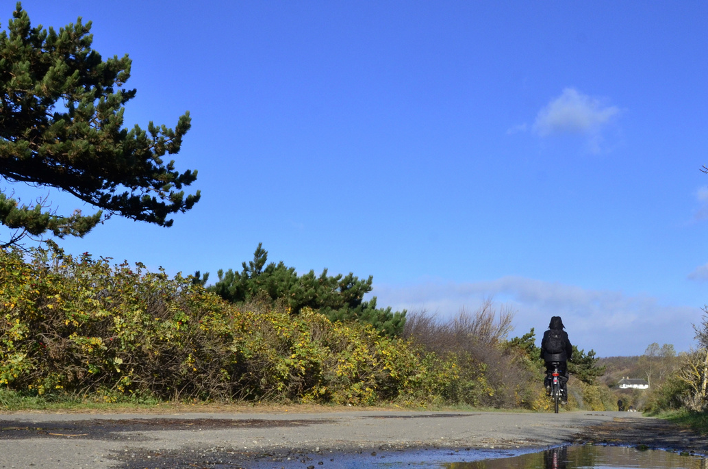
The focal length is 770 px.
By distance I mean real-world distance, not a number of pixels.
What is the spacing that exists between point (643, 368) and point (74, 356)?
62.4 meters

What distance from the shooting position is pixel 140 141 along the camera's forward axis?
64.8 ft

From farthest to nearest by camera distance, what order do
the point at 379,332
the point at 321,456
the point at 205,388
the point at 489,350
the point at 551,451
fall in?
the point at 489,350 → the point at 379,332 → the point at 205,388 → the point at 551,451 → the point at 321,456

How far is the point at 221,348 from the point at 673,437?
29.8 feet

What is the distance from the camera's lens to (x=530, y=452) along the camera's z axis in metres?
8.89

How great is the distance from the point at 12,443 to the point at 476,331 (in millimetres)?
33565

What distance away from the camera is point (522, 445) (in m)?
9.75

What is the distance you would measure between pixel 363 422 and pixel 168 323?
15.1ft

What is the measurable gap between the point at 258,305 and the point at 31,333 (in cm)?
1033

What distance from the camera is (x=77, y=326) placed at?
44.3 ft

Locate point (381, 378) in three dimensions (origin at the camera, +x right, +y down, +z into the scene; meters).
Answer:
(0.85, 4.42, 23.25)

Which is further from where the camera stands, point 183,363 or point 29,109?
point 29,109

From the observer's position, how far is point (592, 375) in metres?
57.2

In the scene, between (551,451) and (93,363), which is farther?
(93,363)

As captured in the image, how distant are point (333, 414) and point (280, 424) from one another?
4411mm

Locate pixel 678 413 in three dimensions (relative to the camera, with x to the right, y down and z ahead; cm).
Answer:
(1043, 573, 2394)

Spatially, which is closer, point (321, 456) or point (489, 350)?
point (321, 456)

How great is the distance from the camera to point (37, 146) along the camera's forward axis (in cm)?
1884

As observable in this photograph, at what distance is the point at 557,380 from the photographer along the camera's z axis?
891 inches

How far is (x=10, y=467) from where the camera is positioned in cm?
523

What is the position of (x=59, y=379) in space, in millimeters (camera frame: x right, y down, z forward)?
(-5084, 2514, 13258)

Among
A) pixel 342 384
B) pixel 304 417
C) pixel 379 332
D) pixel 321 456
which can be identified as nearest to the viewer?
pixel 321 456

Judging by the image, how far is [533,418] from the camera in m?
16.6
